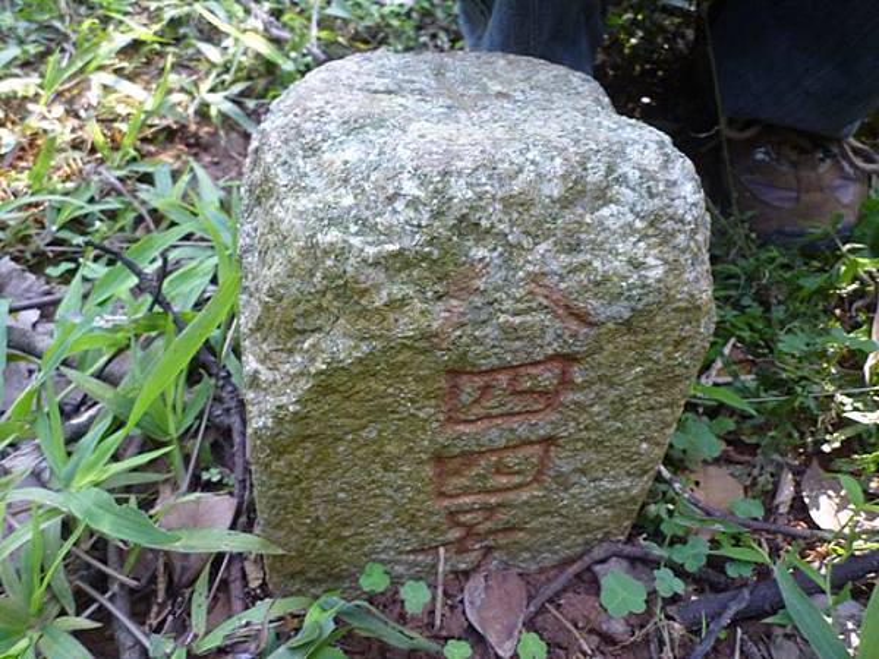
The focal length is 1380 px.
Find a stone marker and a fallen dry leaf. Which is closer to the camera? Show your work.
Stone marker: at (460, 317), depth ≈ 63.0 cm
Fallen dry leaf: at (197, 520), depth ≈ 76.1 cm
Depths: 63.0 < 76.1
Answer: stone marker
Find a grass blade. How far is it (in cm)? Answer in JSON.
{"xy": [185, 347], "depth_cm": 73.7}
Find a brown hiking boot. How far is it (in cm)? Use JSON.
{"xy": [799, 180], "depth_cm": 98.6}
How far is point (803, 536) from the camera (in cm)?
77.7
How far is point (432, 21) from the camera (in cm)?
122.2
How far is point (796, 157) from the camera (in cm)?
98.9
